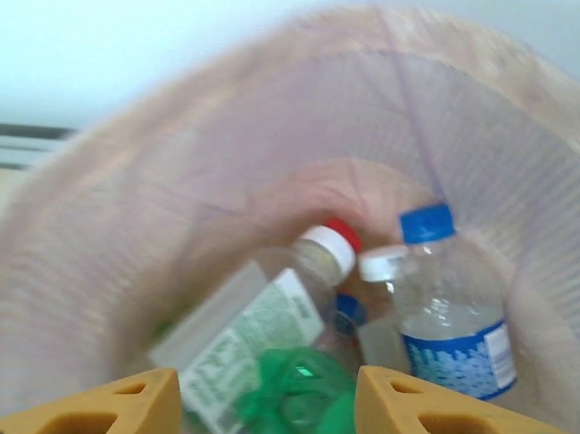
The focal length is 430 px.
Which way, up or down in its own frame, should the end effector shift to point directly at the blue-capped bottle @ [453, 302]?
down

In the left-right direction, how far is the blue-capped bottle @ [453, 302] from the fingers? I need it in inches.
right 4.2 inches

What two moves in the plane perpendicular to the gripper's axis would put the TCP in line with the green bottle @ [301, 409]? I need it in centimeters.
right 1.6 centimeters, down 10.6 centimeters

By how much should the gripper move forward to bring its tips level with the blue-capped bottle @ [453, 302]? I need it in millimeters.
133 millimeters

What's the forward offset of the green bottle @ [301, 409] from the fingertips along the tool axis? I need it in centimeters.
8.6 centimeters

